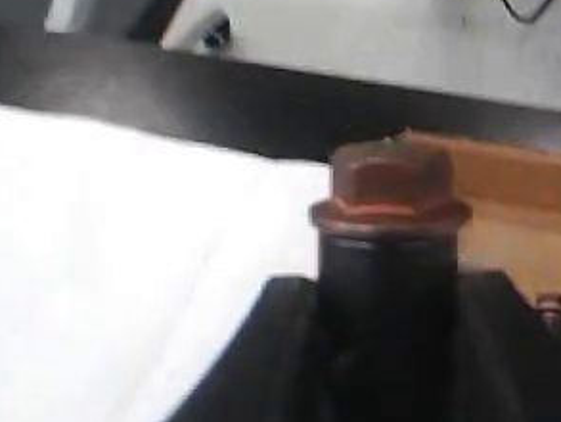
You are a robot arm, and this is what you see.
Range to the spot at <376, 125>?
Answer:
The depth is 51.5 centimetres.
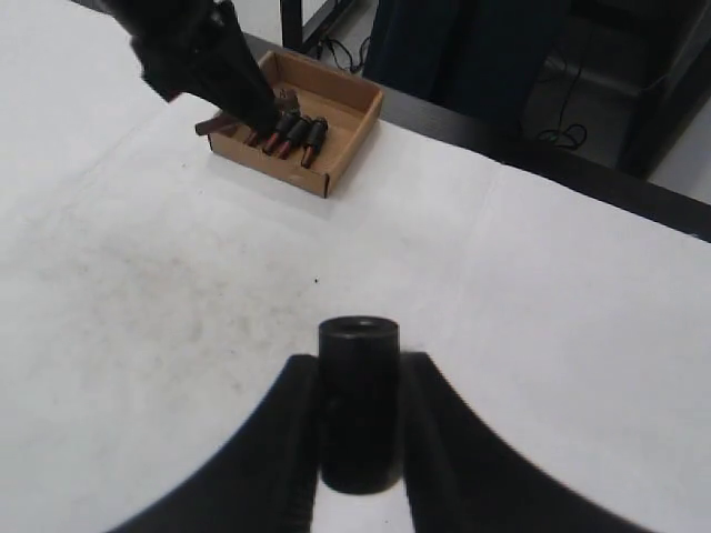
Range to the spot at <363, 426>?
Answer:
The depth is 10.8 centimetres.
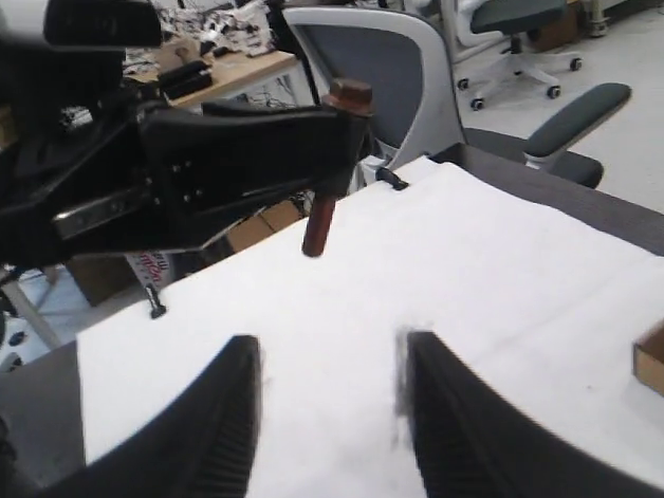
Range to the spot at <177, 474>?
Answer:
The depth is 6.8 centimetres.
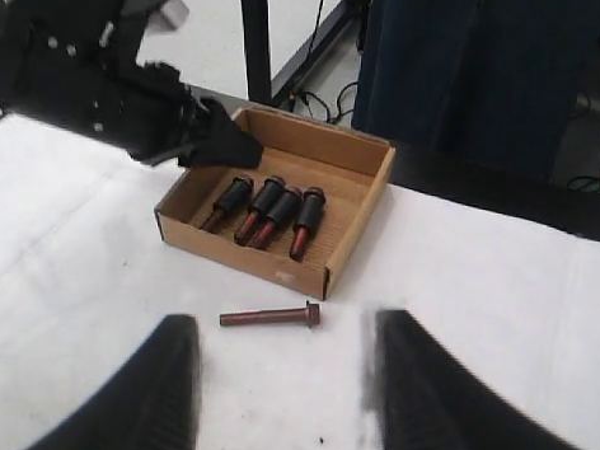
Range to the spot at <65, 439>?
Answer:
The depth is 7.7 centimetres.
